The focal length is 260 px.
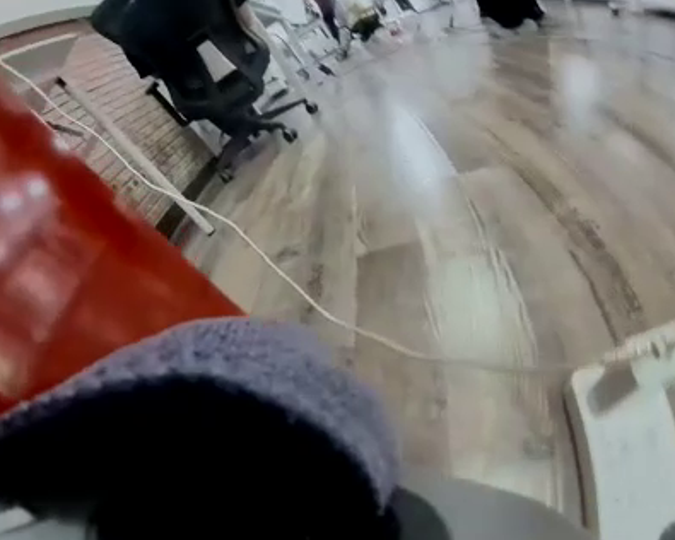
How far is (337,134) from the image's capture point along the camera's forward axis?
2.982 feet

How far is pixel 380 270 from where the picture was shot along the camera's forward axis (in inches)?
15.51

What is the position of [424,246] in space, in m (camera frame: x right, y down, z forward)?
(0.129, -0.035, 0.391)

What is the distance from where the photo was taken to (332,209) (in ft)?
1.878

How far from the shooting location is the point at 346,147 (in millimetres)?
785

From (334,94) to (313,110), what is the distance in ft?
0.693

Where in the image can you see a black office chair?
(193, 23)

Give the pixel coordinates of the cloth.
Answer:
[193, 409]

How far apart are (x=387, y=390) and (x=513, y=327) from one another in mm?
155

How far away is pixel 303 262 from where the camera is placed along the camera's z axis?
1.610 ft

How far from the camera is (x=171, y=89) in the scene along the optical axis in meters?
0.893

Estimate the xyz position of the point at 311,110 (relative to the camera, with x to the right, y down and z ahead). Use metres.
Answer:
(-0.110, -0.899, 1.373)

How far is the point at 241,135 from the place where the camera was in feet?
4.331

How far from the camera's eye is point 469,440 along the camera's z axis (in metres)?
0.206

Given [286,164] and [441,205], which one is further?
[286,164]

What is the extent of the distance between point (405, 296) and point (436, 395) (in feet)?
0.444

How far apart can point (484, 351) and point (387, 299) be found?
5.46 inches

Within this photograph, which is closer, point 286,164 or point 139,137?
point 286,164

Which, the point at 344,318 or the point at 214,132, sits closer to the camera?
the point at 344,318
